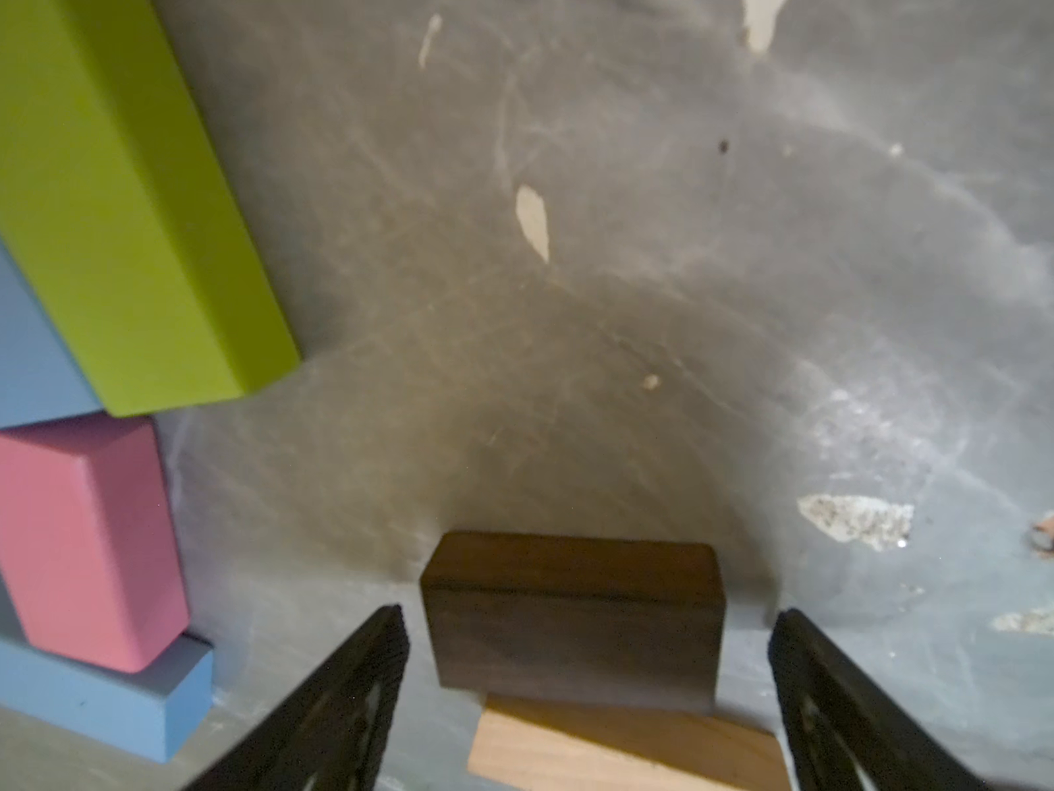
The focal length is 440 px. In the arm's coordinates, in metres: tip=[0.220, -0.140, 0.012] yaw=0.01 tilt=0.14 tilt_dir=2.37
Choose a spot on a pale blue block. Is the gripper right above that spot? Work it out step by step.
Pale blue block: at (143, 710)
Where the gripper would land: (579, 632)
Error right in the picture ≈ -0.111 m
Error up in the picture ≈ -0.032 m
Picture right, in the arm's axes = (cos(yaw), sin(yaw)) = (cos(0.01), sin(0.01)) = (1.000, 0.010)
Picture up, in the arm's axes = (-sin(yaw), cos(yaw)) = (-0.010, 1.000)
Move = error right × picture right + error up × picture up = -0.111 × (1.000, 0.010) + (-0.032) × (-0.010, 1.000) = (-0.111, -0.033) m
Target = tip + move = (0.220, -0.140) + (-0.111, -0.033) = (0.109, -0.173) m
Length of the move = √((-0.111)² + (-0.033)²) = 0.116 m
Lined up (within 0.02 m)? 0.116 ≥ 0.02, so no
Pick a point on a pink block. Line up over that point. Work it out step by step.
Pink block: at (64, 482)
Where the gripper would land: (579, 632)
Error right in the picture ≈ -0.101 m
Error up in the picture ≈ 0.034 m
Picture right, in the arm's axes = (cos(yaw), sin(yaw)) = (cos(0.01), sin(0.01)) = (1.000, 0.010)
Picture up, in the arm's axes = (-sin(yaw), cos(yaw)) = (-0.010, 1.000)
Move = error right × picture right + error up × picture up = -0.101 × (1.000, 0.010) + 0.034 × (-0.010, 1.000) = (-0.101, 0.033) m
Target = tip + move = (0.220, -0.140) + (-0.101, 0.033) = (0.119, -0.107) m
Length of the move = √((-0.101)² + 0.033²) = 0.106 m
Lined up before the move (within 0.02 m)? 0.106 ≥ 0.02, so no
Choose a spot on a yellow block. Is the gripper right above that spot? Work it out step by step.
Yellow block: at (72, 127)
Where the gripper would land: (579, 632)
Error right in the picture ≈ -0.071 m
Error up in the picture ≈ 0.091 m
Picture right, in the arm's axes = (cos(yaw), sin(yaw)) = (cos(0.01), sin(0.01)) = (1.000, 0.010)
Picture up, in the arm's axes = (-sin(yaw), cos(yaw)) = (-0.010, 1.000)
Move = error right × picture right + error up × picture up = -0.071 × (1.000, 0.010) + 0.091 × (-0.010, 1.000) = (-0.072, 0.090) m
Target = tip + move = (0.220, -0.140) + (-0.072, 0.090) = (0.148, -0.050) m
Length of the move = √((-0.072)² + 0.090²) = 0.115 m
Lined up (within 0.02 m)? 0.115 ≥ 0.02, so no
